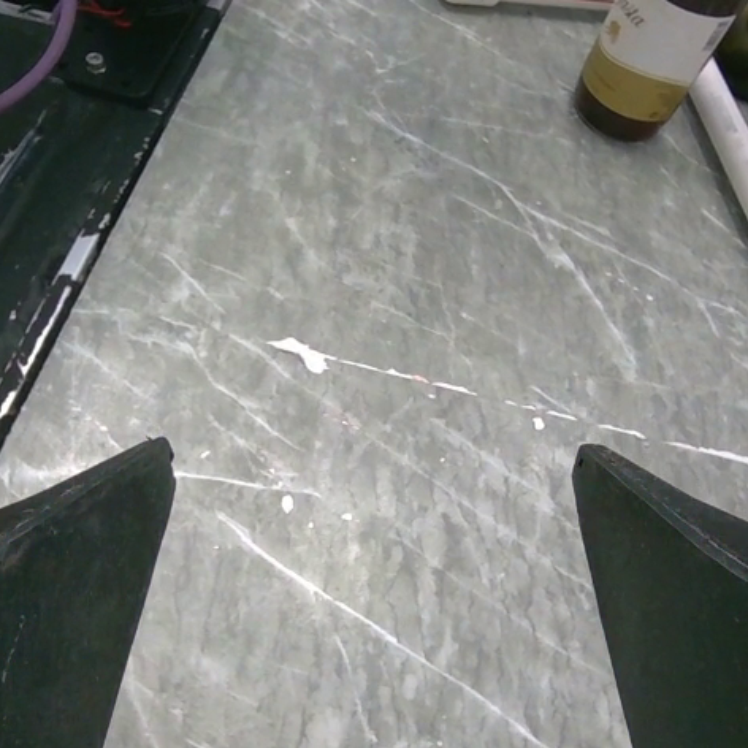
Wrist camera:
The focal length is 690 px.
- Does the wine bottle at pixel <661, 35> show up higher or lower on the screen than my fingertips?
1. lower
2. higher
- 2. higher
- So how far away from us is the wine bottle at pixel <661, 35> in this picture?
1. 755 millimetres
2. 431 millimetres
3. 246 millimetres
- 2. 431 millimetres
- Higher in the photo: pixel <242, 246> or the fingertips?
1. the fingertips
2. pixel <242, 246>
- 2. pixel <242, 246>
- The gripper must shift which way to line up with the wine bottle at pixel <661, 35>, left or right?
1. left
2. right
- 2. right
